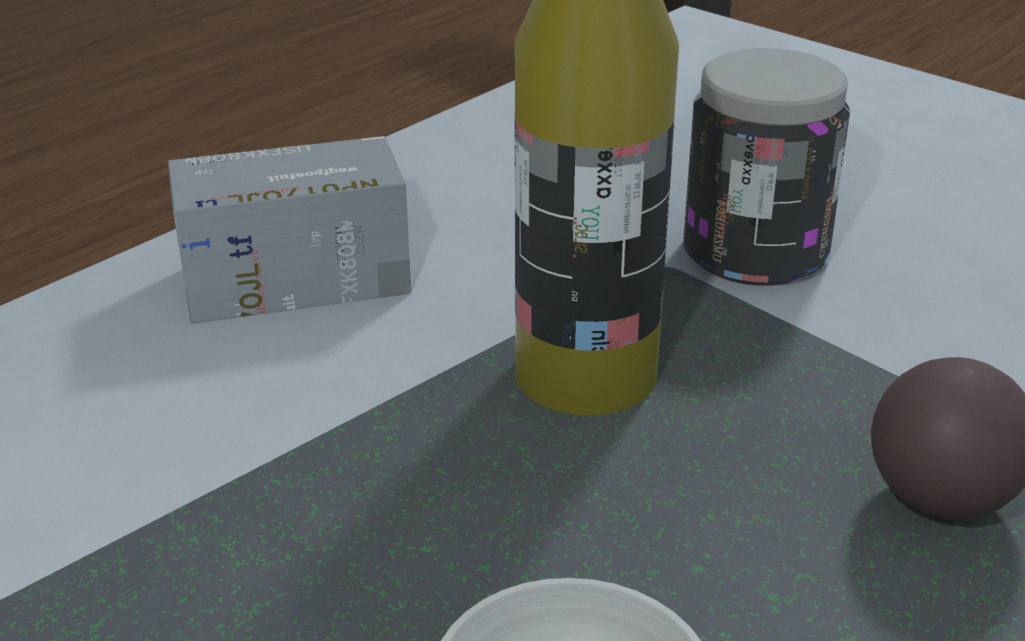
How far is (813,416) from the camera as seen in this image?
69.4 cm

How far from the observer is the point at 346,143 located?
31.54 inches

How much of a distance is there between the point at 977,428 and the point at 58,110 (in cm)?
233.4

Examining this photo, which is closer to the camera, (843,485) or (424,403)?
(843,485)

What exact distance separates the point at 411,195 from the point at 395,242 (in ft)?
0.43

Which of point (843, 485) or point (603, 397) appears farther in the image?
point (603, 397)

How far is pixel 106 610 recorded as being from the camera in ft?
1.90

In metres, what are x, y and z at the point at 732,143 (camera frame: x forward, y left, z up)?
(0.757, -0.123, 0.099)

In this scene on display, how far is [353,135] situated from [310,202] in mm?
1787

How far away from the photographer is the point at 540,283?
66.4cm

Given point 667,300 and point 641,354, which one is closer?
point 641,354

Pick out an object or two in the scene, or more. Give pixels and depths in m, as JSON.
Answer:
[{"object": "ball", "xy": [952, 437], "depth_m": 0.583}, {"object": "jar", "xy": [765, 165], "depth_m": 0.755}]

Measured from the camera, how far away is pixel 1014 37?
291.7 centimetres

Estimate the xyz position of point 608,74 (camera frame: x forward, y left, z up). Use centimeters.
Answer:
(59.5, -4.2, 10.8)

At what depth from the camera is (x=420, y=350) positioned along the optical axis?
2.448ft

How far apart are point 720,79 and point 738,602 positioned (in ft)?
1.04

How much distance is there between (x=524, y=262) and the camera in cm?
66.9

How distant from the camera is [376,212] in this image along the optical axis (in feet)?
2.50
